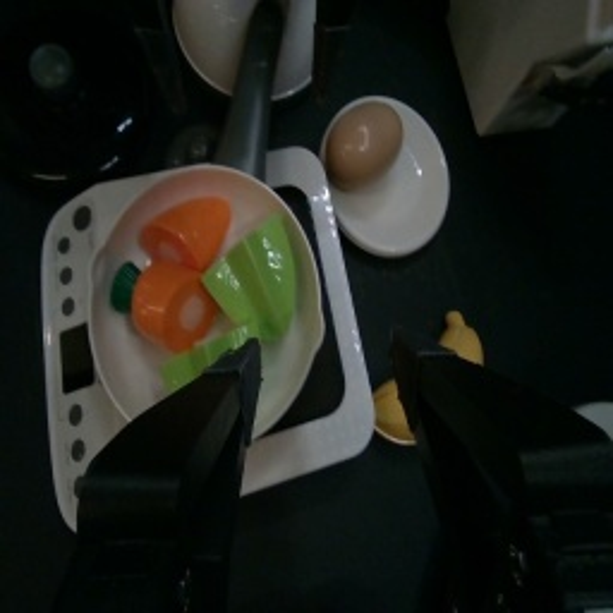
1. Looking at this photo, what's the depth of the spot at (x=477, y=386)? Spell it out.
ninety-five millimetres
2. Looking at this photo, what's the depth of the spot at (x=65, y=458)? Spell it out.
two hundred nine millimetres
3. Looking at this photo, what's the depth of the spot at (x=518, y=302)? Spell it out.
two hundred eighty-three millimetres
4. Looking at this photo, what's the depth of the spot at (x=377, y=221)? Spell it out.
two hundred seventy-six millimetres
